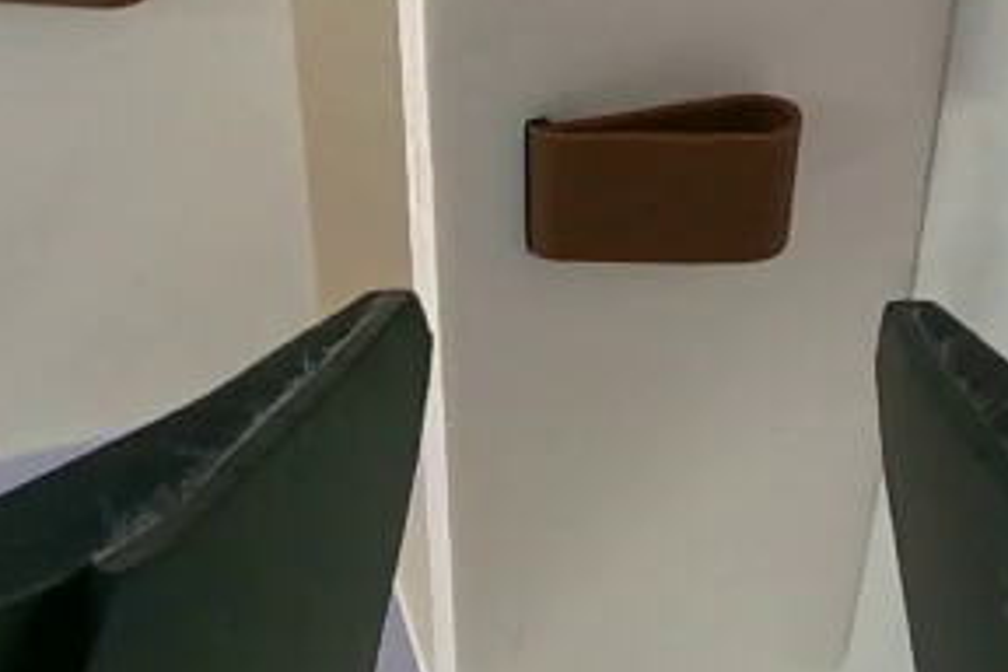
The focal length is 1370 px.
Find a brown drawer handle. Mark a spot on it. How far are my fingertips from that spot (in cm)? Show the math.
Where the fingertips would meet: pixel (649, 325), depth ~ 14.9 cm
Brown drawer handle: pixel (670, 183), depth ~ 18.6 cm
Ahead = object depth - fingertip depth = 18.6 - 14.9 = 3.7 cm
Right of the fingertips ~ 0.1 cm
Down from the fingertips ~ -1.5 cm
Total distance = sqrt(ahead**2 + right**2 + down**2) = sqrt(3.7**2 + 0.1**2 + (-1.5)**2) = 4.0 cm
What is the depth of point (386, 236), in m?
0.327
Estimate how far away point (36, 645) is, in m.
0.065
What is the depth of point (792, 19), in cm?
19.2
